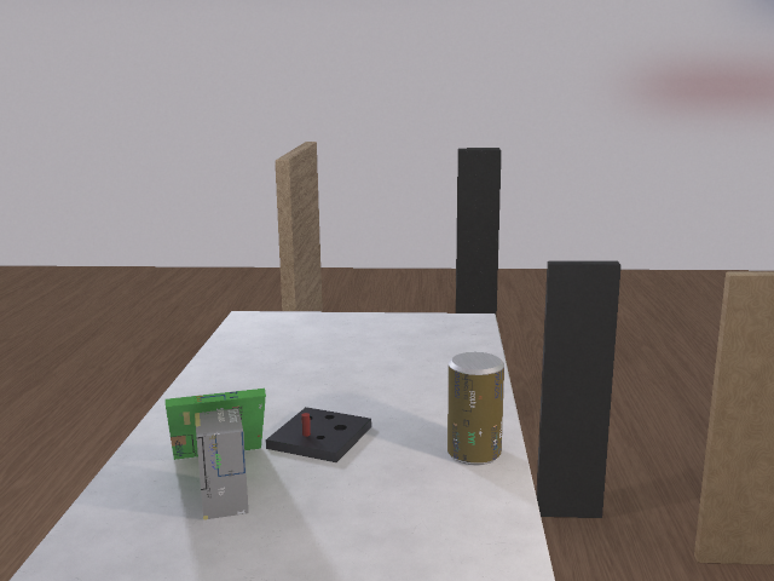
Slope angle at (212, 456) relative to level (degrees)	90
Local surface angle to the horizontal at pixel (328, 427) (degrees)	1
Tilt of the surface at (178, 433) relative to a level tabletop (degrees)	48
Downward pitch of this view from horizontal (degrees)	16
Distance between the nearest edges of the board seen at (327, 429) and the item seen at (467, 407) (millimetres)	114
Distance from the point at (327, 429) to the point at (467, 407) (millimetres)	197
